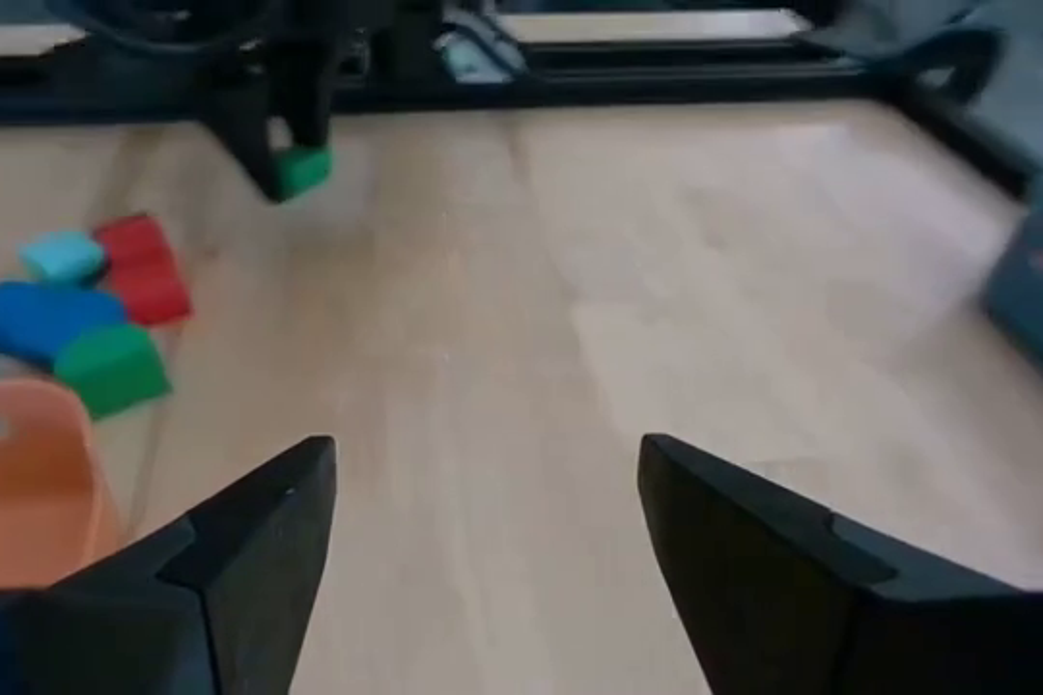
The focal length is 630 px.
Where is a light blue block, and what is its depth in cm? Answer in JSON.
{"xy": [62, 257], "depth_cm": 30.3}
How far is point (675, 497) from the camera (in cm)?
9.3
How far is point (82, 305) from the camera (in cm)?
27.3
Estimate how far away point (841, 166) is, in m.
0.410
